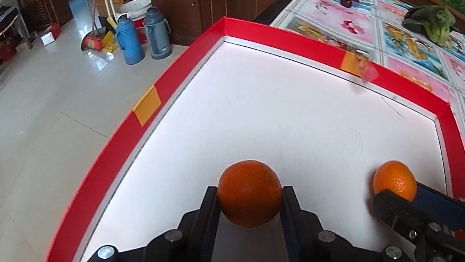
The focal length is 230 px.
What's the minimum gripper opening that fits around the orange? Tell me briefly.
That'd be about 3.1 centimeters.

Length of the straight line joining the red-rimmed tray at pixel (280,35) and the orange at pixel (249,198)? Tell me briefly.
The distance is about 16.3 centimeters.

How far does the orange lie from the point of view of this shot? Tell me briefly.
10.0 centimeters or so.

